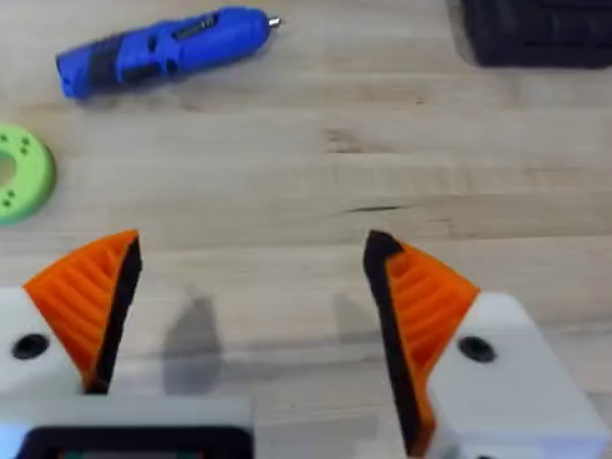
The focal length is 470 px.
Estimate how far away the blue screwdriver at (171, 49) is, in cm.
46.0
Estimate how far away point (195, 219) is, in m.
0.42
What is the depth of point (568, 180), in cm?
47.3
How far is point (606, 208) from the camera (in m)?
0.47
